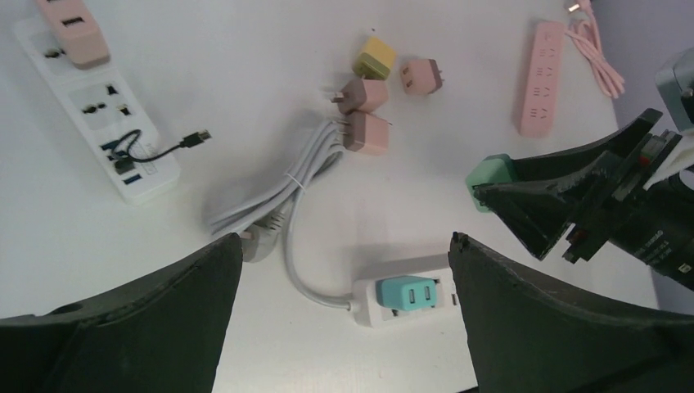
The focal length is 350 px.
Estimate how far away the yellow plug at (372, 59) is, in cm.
41.8
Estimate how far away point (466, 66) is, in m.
0.530
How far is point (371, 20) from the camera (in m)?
0.461
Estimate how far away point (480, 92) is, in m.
0.533
